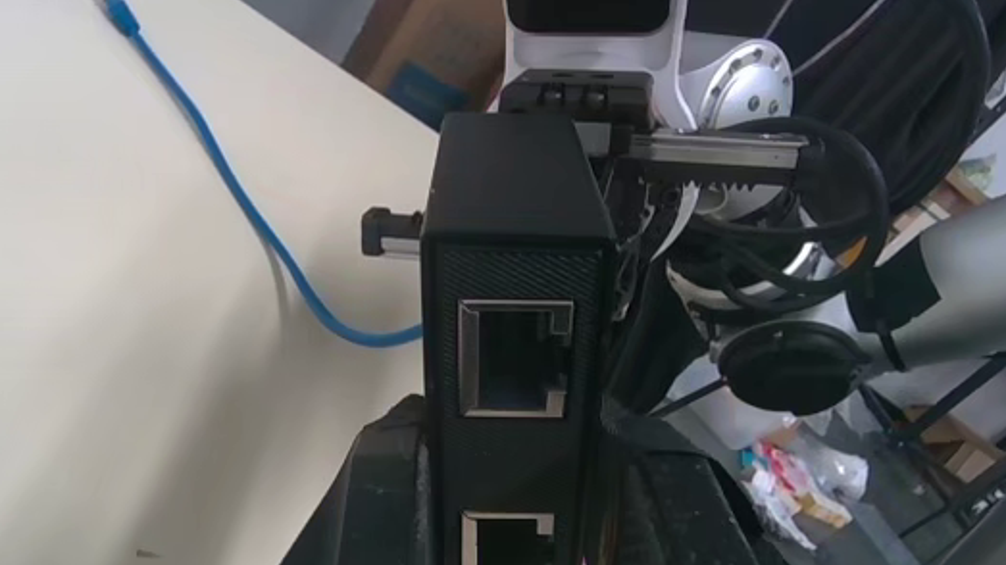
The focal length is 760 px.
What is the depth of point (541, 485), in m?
0.088
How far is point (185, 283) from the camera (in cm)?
32.2
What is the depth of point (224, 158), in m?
0.408
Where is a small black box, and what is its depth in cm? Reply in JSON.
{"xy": [518, 241], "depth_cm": 7.9}
